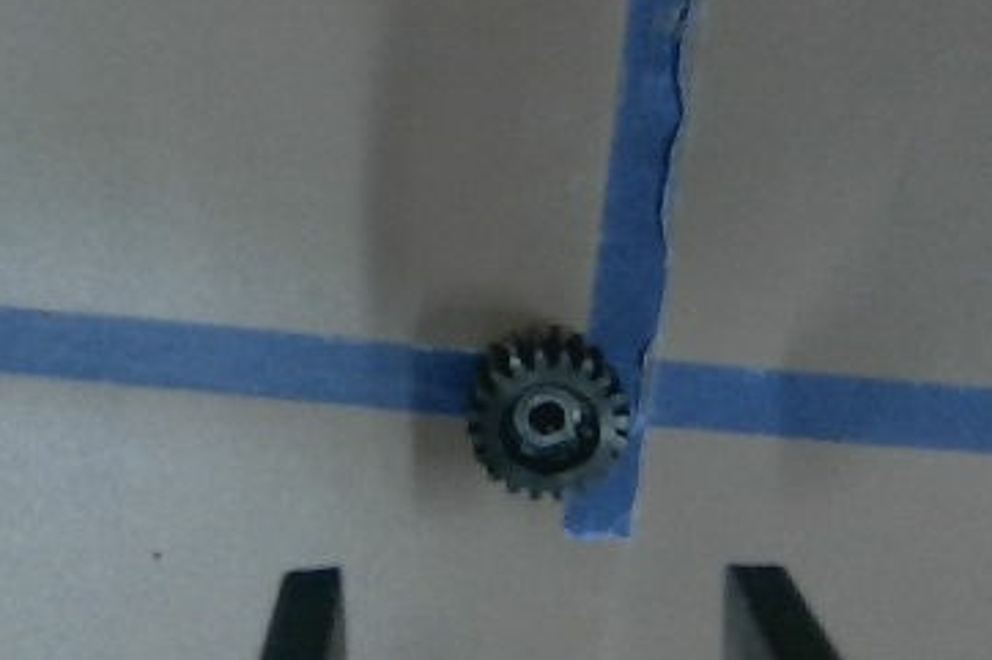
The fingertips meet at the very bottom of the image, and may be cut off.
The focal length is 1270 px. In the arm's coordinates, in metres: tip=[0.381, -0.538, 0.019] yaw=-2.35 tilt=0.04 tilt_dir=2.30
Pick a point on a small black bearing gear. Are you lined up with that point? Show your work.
Small black bearing gear: at (552, 414)
Spot straight below the gripper: (520, 549)
Gap right in the image ≈ 0.005 m
Gap up in the image ≈ 0.023 m
Image right, in the arm's axes = (cos(yaw), sin(yaw)) = (cos(-2.35), sin(-2.35)) = (-0.703, -0.711)
Image up, in the arm's axes = (-sin(yaw), cos(yaw)) = (0.711, -0.703)
Move = gap right * image right + gap up * image up = 0.005 * (-0.703, -0.711) + 0.023 * (0.711, -0.703) = (0.013, -0.020) m
Goal = tip + move = (0.381, -0.538) + (0.013, -0.020) = (0.394, -0.558) m
Distance to move = sqrt(0.013^2 + (-0.020)^2) = 0.024 m
Lined up (within 0.02 m)? 0.024 >= 0.02, so no
